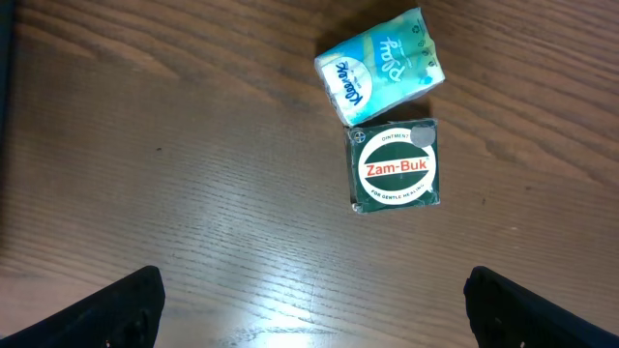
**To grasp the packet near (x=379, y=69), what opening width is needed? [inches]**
2.0 in

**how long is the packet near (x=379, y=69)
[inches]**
3.0 in

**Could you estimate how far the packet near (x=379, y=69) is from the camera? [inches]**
8.0 in

